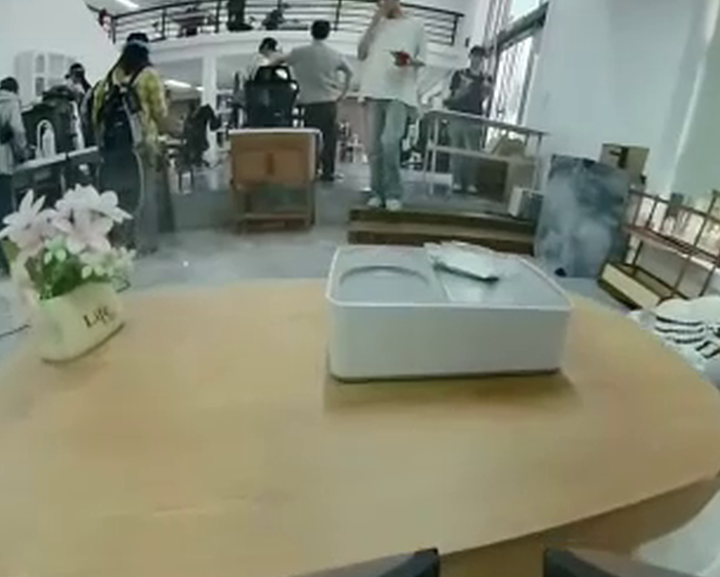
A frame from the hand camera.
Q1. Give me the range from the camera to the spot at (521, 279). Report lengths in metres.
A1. 0.421

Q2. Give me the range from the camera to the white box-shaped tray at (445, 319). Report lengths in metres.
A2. 0.332

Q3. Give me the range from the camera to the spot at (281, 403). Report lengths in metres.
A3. 0.336

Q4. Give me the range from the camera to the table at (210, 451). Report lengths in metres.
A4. 0.283

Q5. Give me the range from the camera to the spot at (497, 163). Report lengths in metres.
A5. 3.779

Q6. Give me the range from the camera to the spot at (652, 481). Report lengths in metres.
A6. 0.196

